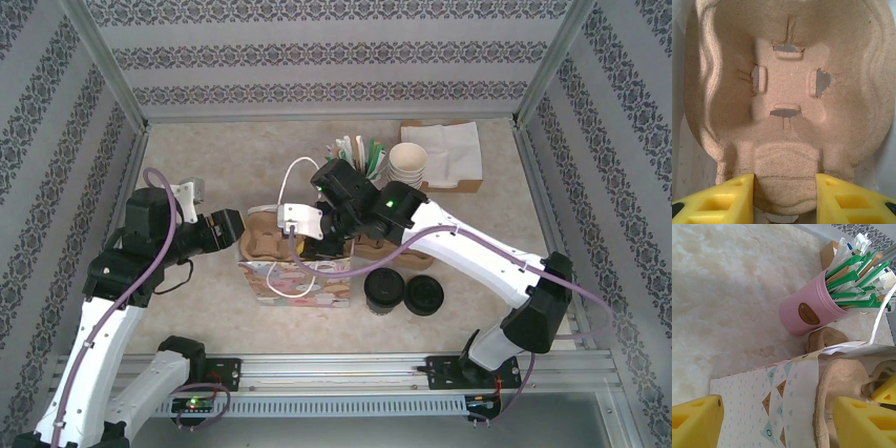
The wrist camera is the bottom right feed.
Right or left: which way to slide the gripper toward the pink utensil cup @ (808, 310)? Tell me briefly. Looks like right.
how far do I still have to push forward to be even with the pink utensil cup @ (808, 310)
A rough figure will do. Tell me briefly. Around 299 millimeters forward.
